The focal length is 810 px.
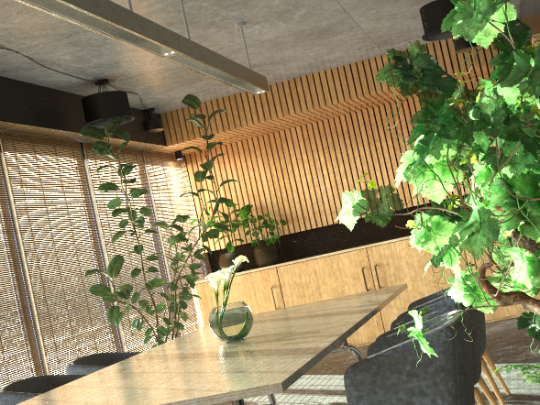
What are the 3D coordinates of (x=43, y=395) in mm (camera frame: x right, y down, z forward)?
(-1289, 1105, 4769)

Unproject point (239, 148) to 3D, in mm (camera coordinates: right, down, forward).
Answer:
(-419, -755, 11538)

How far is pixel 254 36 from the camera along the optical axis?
308 inches

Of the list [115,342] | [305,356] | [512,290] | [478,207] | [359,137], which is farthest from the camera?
[359,137]

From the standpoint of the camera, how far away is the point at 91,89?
863cm

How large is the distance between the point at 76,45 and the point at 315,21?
221 centimetres

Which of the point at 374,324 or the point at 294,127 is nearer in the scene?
the point at 374,324

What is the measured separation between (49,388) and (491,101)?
5.31 metres

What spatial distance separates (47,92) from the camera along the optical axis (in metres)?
8.17

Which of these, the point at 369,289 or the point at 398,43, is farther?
the point at 369,289

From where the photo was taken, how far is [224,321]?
209 inches

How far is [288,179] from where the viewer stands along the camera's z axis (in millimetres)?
11328

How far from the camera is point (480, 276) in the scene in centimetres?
213

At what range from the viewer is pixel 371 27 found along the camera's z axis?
8383 mm

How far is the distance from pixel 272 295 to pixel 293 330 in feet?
17.9

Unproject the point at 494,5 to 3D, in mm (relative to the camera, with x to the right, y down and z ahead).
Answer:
(393, -346, 1400)

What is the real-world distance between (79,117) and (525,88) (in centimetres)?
778

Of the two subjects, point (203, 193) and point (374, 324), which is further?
point (203, 193)

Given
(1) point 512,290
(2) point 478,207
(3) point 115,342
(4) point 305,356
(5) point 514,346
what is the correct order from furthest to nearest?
(3) point 115,342 > (5) point 514,346 > (4) point 305,356 > (1) point 512,290 > (2) point 478,207

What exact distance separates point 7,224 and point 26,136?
103cm

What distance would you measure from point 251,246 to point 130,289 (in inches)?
133

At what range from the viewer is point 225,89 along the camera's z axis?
9.95 m

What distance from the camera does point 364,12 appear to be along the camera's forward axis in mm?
7731
